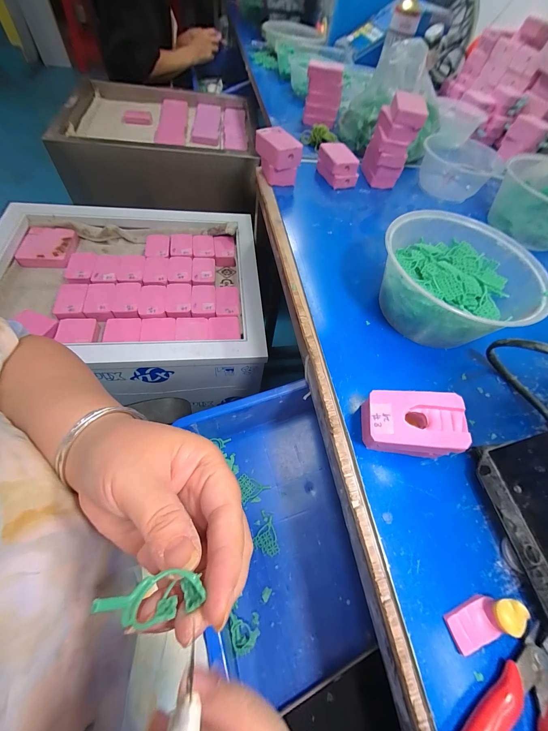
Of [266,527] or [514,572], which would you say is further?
[266,527]

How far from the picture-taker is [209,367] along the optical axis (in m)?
0.477

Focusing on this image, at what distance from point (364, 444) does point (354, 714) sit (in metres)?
0.244

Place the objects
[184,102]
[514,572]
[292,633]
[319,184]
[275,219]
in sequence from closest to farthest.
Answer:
[514,572] < [292,633] < [275,219] < [319,184] < [184,102]

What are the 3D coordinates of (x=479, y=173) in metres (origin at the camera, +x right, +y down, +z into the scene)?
(0.343, -0.321, 0.464)

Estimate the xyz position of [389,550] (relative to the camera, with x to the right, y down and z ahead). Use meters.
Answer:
(0.086, 0.137, 0.207)

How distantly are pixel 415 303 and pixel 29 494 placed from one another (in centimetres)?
33.2

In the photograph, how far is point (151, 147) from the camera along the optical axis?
661mm

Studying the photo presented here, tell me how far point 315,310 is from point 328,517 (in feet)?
0.818

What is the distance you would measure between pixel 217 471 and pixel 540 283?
354 mm

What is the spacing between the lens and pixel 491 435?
0.268 m

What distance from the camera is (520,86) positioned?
62.2 centimetres

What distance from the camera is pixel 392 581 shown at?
0.198m

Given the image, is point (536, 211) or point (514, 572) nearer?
point (514, 572)

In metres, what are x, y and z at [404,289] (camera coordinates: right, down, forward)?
(0.131, -0.076, 0.279)

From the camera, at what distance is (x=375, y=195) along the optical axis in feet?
1.577

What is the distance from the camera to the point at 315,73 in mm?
551

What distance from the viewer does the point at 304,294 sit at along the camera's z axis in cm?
33.9

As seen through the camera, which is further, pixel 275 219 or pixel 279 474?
pixel 275 219

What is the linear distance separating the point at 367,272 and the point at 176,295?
13.77 inches

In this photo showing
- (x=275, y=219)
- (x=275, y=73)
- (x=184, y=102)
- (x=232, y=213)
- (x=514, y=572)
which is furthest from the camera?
(x=184, y=102)

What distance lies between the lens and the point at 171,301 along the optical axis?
52.0 centimetres

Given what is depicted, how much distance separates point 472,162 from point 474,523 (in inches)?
23.46
